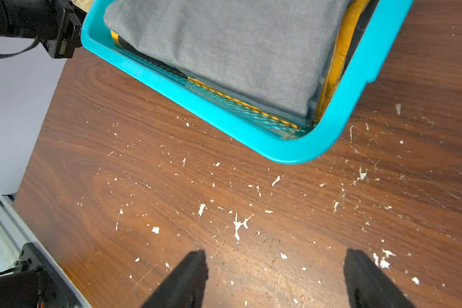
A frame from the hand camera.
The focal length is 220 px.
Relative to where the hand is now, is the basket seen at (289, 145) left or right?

Right.

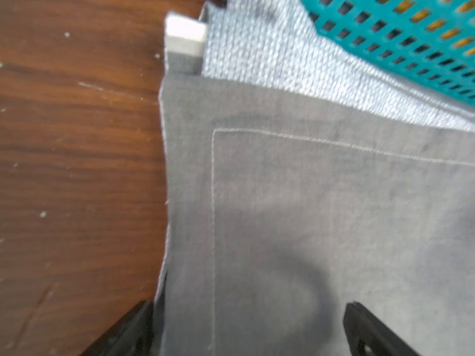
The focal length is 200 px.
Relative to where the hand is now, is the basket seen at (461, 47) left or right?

Right.

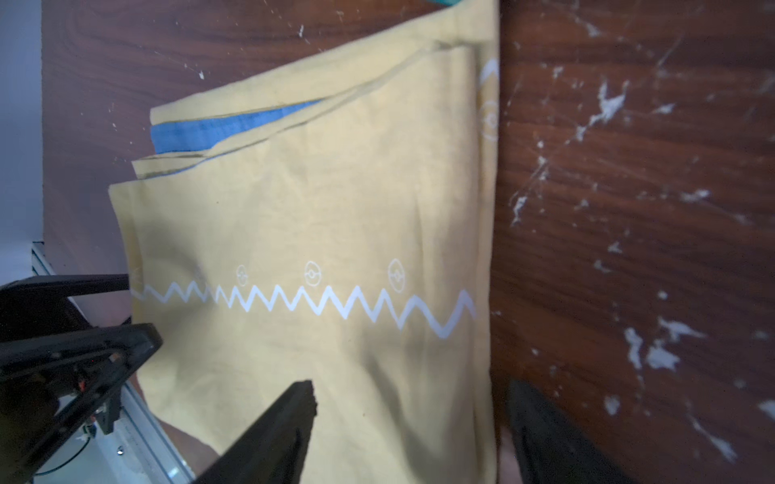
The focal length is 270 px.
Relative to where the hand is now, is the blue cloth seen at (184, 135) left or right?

Left.

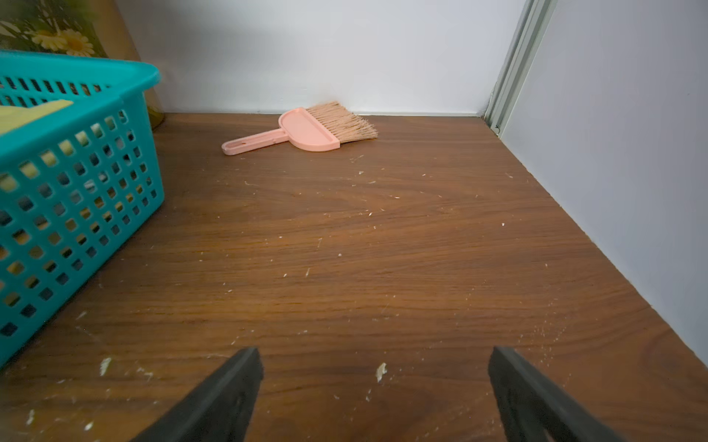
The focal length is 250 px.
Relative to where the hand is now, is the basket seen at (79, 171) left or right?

Left.

